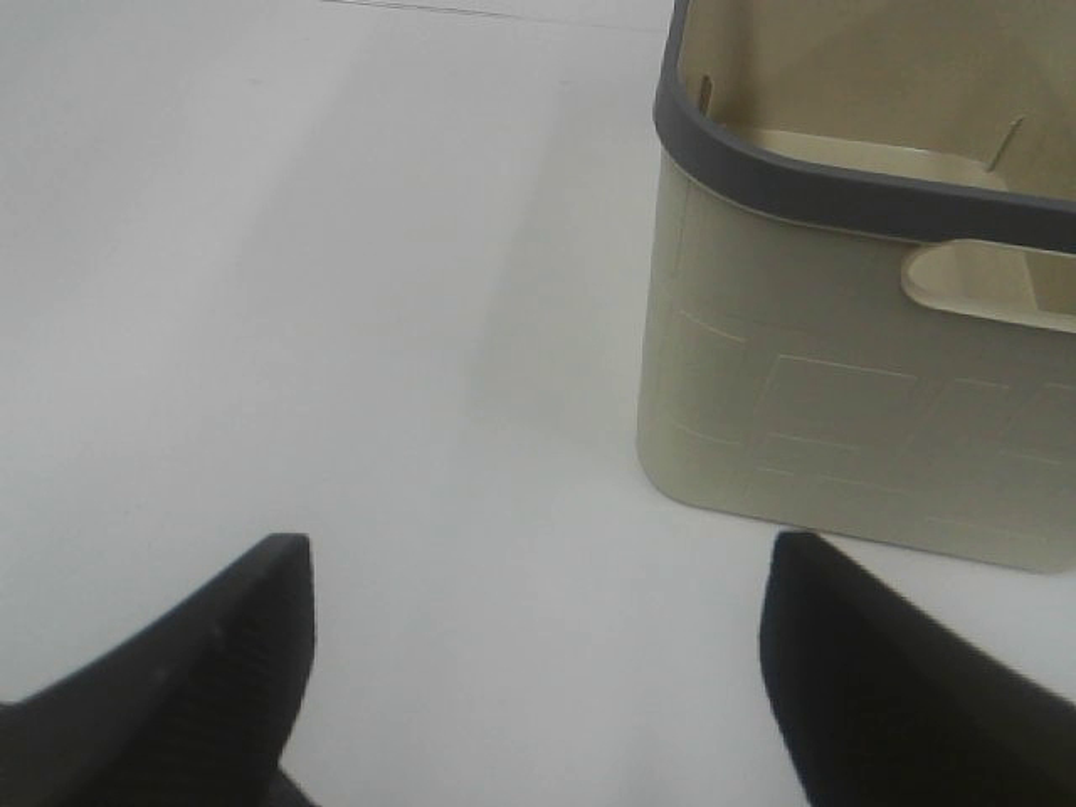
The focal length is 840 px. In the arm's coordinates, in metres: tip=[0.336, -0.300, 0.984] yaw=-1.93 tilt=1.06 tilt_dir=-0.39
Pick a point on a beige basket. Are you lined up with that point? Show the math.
Beige basket: at (807, 387)
Where the gripper would land if lowered vertically: below the picture
Gap right in the picture ≈ 0.108 m
Gap up in the picture ≈ 0.138 m
Picture right, in the arm's axes = (cos(yaw), sin(yaw)) = (cos(-1.93), sin(-1.93)) = (-0.352, -0.936)
Picture up, in the arm's axes = (-sin(yaw), cos(yaw)) = (0.936, -0.352)
Move = gap right × picture right + gap up × picture up = 0.108 × (-0.352, -0.936) + 0.138 × (0.936, -0.352) = (0.091, -0.150) m
Goal = tip + move = (0.336, -0.300) + (0.091, -0.150) = (0.427, -0.450) m
Distance to move = √(0.091² + (-0.150)²) = 0.175 m
Lined up (within 0.02 m)? 0.175 ≥ 0.02, so no
